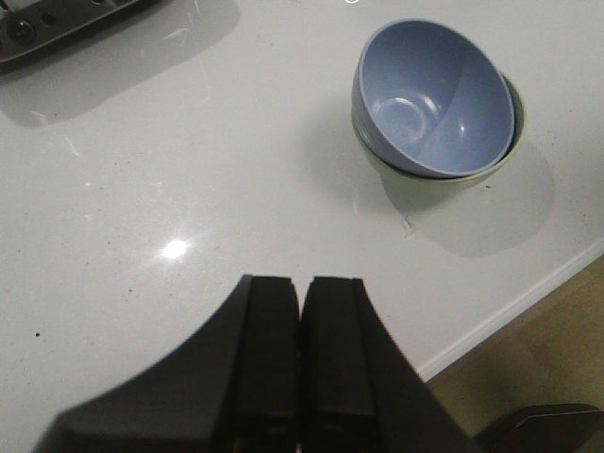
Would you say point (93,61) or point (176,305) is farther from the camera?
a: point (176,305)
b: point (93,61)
b
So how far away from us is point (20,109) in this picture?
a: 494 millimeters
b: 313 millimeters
a
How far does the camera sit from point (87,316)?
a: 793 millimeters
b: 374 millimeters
b
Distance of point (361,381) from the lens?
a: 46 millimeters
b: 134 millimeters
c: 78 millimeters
c
